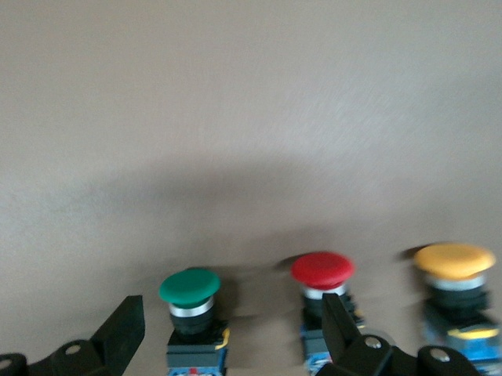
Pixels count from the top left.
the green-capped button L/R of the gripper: left
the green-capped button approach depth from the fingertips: 2.6 centimetres
